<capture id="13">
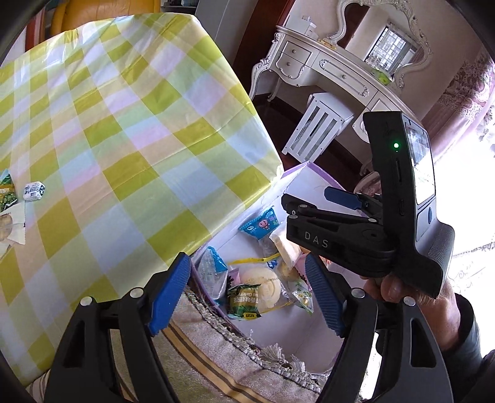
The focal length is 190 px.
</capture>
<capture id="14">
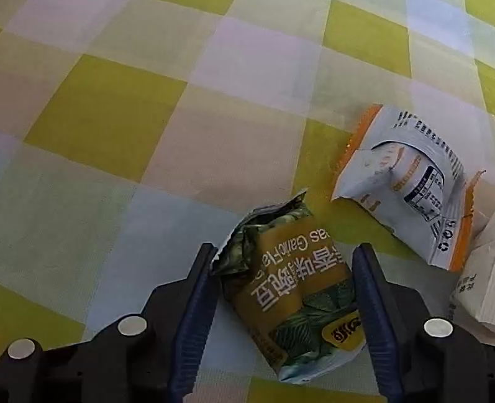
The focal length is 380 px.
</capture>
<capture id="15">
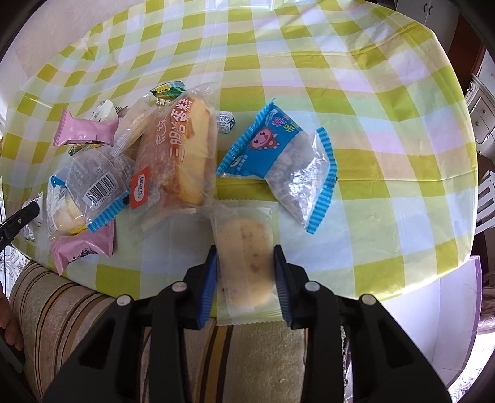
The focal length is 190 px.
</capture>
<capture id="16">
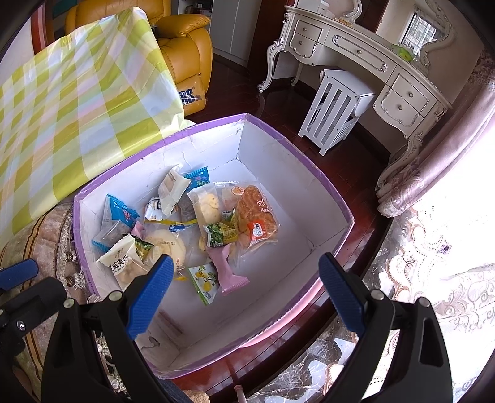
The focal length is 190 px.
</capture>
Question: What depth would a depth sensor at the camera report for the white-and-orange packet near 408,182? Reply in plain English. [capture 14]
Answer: Somewhere near 12.8 centimeters.

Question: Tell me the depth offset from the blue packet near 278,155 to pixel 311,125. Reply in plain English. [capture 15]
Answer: I'd say 5.9 centimeters.

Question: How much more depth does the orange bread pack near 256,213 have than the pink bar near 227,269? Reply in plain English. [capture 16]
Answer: 4.8 centimeters farther.

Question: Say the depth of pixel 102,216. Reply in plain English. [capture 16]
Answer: 23.8 centimeters, roughly.

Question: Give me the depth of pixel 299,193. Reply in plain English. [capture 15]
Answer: Approximately 12.7 centimeters.

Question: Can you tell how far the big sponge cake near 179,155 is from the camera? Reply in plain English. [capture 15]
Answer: 11.5 centimeters.

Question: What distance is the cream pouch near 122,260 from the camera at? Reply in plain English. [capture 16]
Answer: 18.4 centimeters, roughly.

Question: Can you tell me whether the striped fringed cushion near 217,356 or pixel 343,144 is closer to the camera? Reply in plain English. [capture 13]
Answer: The striped fringed cushion near 217,356 is closer to the camera.

